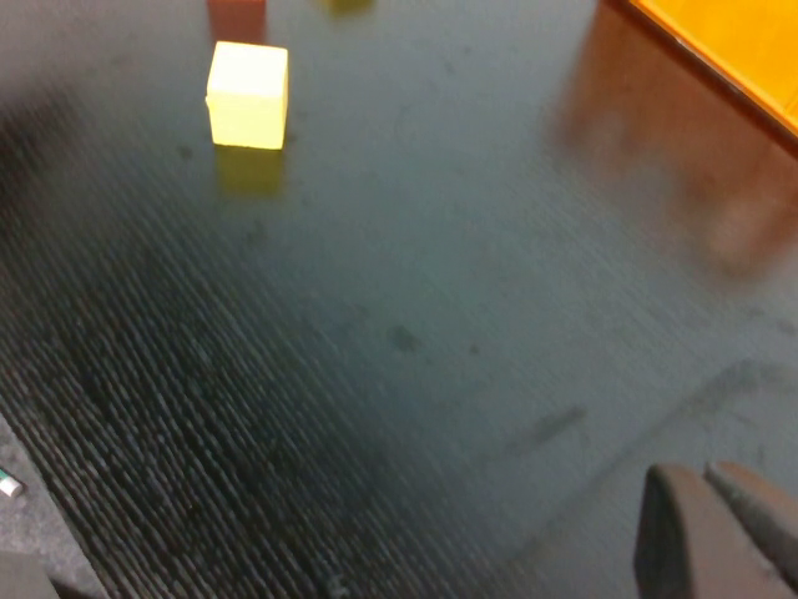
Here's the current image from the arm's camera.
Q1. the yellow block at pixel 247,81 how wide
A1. 37 mm

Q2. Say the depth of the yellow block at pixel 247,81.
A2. 361 mm

